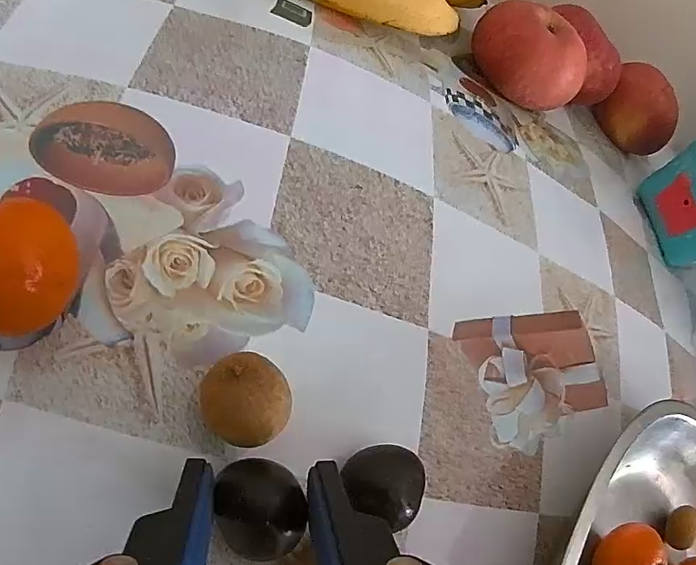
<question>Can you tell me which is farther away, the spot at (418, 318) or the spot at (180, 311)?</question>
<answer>spot at (418, 318)</answer>
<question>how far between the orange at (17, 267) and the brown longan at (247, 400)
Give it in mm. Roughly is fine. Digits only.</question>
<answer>68</answer>
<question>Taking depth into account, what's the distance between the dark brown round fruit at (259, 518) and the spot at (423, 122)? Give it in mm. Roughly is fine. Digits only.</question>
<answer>193</answer>
